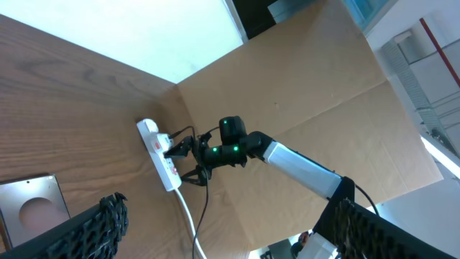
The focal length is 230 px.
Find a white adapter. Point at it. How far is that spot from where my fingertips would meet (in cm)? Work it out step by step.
Where the fingertips would meet: pixel (229, 212), depth ~ 9.5 cm
White adapter: pixel (159, 143), depth ~ 61.0 cm
Forward = object depth - fingertip depth = 61.0 - 9.5 = 51.5 cm
Right of the fingertips ~ -18.8 cm
Down from the fingertips ~ 0.3 cm
Total distance = sqrt(forward**2 + right**2 + down**2) = sqrt(51.5**2 + (-18.8)**2 + 0.3**2) = 54.8 cm
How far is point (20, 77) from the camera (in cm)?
38.8
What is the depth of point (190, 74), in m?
1.061
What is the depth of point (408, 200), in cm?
280.1
